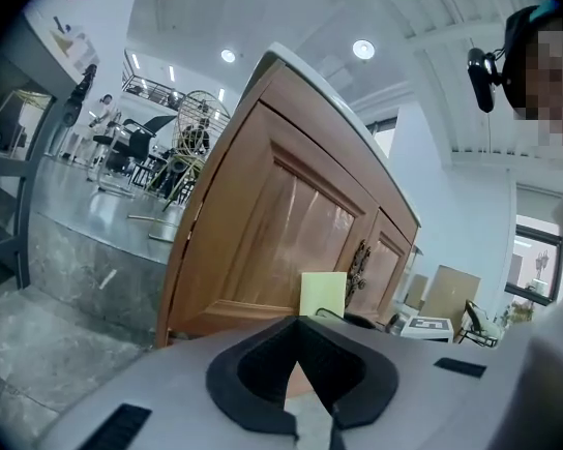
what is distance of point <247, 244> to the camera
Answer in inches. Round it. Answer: Approximately 7 in.
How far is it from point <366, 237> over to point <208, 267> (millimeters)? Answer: About 266 mm.
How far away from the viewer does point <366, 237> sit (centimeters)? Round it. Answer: Looks like 27 cm.
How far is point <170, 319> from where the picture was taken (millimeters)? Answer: 139 mm.
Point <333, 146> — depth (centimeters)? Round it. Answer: It's roughly 20 cm from the lens.
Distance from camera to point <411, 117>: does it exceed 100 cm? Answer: yes
